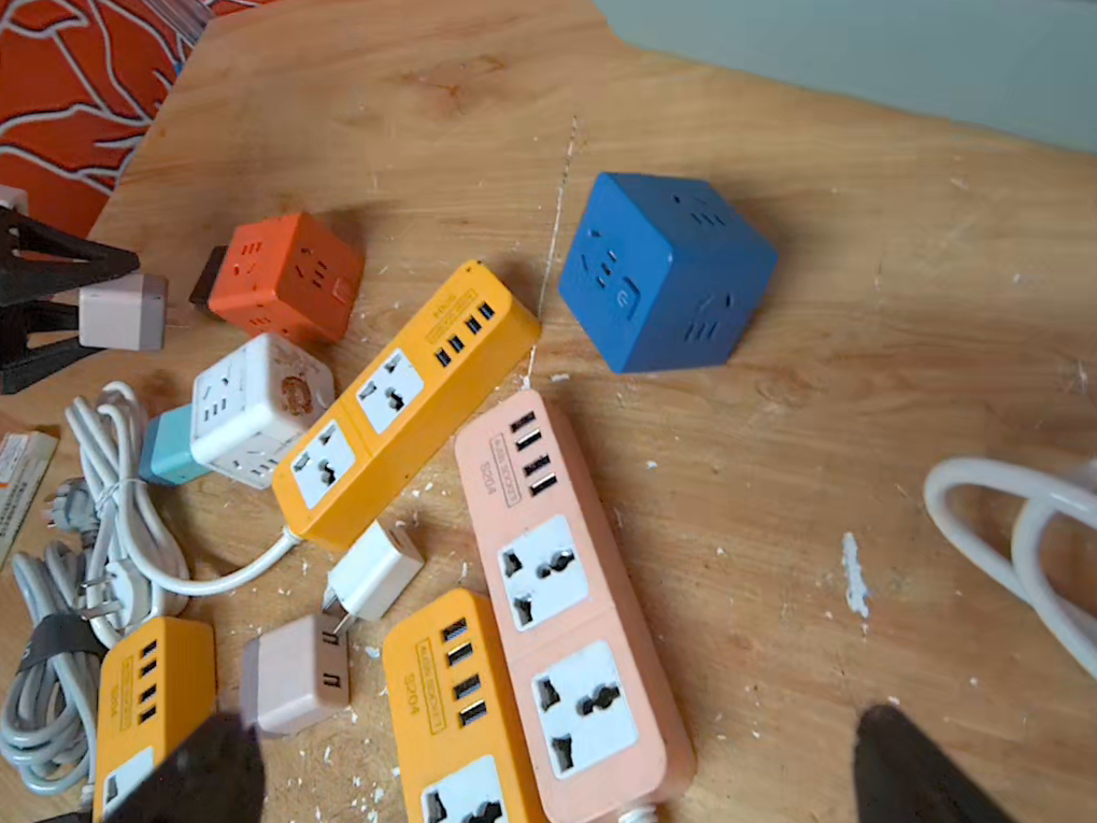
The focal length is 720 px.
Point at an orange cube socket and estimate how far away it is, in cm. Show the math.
Position in the image: (284, 279)
Opposite edges: (223, 257), (356, 300)
Span in the image = √((356 - 223)² + (300 - 257)²) = 140 px
Actual span ≈ 8.3 cm
Depth = focal length × actual span / span in the image = 720 × 8.3 / 140 = 42.7 cm
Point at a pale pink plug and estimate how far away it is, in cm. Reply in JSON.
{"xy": [123, 311], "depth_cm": 44.5}
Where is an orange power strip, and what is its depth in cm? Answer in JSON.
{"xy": [488, 800], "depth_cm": 25.9}
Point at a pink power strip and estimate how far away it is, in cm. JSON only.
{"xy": [564, 601], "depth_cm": 28.0}
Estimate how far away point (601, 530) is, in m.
0.303
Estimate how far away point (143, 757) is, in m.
0.343
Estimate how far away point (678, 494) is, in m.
0.310
